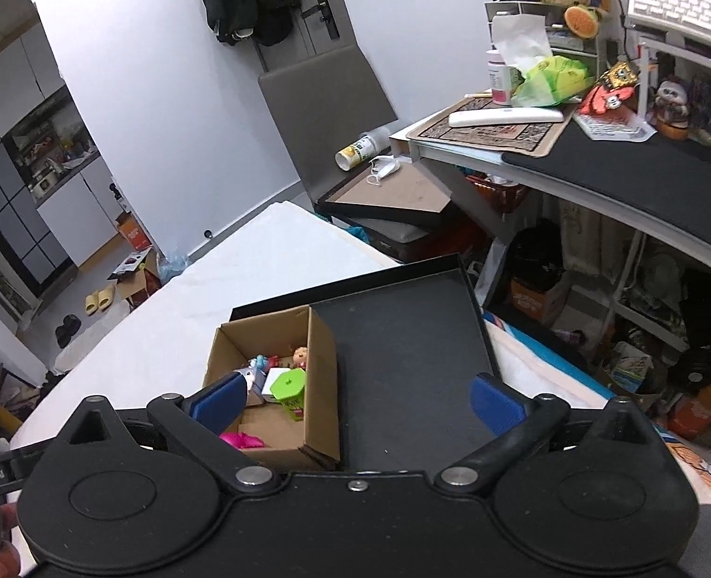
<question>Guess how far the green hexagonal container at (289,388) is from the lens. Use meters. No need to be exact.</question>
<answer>0.43 m.</answer>
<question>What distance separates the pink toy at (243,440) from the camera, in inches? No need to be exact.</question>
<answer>16 in.</answer>
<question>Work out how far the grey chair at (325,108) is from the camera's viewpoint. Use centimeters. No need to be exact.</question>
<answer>97 cm.</answer>
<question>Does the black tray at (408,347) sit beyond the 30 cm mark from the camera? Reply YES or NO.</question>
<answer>YES.</answer>
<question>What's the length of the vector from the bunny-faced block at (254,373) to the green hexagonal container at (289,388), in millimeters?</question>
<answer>79 mm.</answer>
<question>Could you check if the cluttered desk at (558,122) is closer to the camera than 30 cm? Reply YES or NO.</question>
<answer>NO.</answer>
